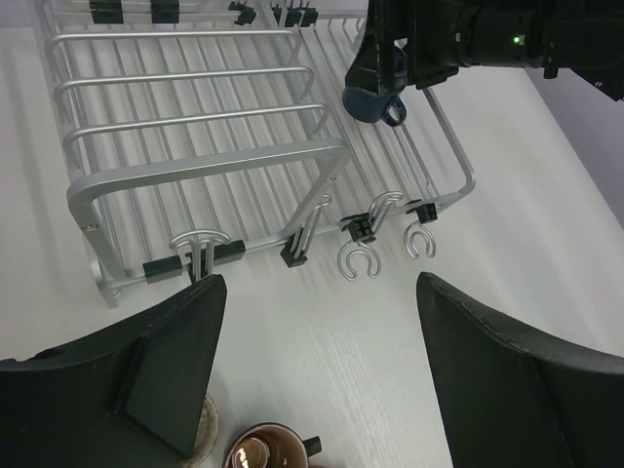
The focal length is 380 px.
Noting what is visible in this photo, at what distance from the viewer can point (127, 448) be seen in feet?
0.255

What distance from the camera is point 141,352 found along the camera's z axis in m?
0.082

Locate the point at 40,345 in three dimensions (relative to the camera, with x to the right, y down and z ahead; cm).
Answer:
(-24.9, 10.0, 33.9)

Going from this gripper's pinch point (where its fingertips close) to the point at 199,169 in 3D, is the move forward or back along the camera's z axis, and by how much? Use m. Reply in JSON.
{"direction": "forward", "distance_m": 0.039}

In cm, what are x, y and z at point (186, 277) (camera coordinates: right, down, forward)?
(-13.8, 4.5, 40.2)

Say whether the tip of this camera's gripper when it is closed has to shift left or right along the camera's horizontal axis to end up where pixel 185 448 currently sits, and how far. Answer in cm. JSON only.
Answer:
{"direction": "left", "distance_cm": 3.8}

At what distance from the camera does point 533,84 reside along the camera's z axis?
784 mm

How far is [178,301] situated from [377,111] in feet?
1.392

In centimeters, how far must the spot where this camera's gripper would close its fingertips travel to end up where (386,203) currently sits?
24.6

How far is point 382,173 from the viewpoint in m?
0.536

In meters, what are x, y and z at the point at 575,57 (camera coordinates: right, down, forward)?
(0.186, -0.128, 0.270)

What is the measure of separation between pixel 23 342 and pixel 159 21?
36.2 centimetres

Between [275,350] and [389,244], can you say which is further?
[389,244]

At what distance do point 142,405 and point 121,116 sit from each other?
440mm

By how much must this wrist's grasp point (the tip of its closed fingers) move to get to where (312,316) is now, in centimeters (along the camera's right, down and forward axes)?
(-0.6, 7.3, 28.1)

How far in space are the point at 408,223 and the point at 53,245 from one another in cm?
41.2

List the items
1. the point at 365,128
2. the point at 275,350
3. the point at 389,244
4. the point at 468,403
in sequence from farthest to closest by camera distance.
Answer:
the point at 365,128 → the point at 389,244 → the point at 275,350 → the point at 468,403

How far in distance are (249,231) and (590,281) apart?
1.761ft

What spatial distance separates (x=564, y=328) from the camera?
1.779 feet

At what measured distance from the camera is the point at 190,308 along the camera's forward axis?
0.367 ft

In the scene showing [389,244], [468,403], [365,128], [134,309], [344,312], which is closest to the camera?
[468,403]

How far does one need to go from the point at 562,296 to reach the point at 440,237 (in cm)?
21.7

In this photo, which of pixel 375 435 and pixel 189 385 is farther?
pixel 375 435

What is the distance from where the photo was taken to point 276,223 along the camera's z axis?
0.456 meters

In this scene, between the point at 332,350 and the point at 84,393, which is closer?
the point at 84,393

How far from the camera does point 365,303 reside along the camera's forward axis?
45.7 centimetres

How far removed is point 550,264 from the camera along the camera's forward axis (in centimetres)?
57.7
